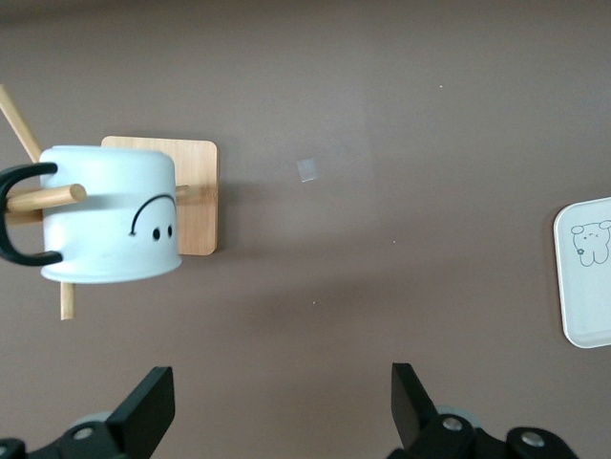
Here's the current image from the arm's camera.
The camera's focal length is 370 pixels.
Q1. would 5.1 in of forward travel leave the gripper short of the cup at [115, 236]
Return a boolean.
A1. False

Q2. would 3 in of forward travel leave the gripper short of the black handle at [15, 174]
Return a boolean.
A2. False

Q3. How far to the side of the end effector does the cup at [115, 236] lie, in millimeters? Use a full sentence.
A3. I need to move sideways to line up with the cup at [115, 236], and the move is 109 mm left.

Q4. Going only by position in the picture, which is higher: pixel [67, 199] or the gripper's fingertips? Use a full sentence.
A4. In the picture, pixel [67, 199] appears higher than the gripper's fingertips.

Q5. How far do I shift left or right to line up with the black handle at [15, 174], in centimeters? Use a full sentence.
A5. The left/right displacement of the black handle at [15, 174] relative to the tool tip is 15.5 cm left.

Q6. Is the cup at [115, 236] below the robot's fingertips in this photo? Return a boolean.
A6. False.

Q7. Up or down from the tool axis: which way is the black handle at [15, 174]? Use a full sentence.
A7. In the gripper frame, the vertical direction toward the black handle at [15, 174] is up.

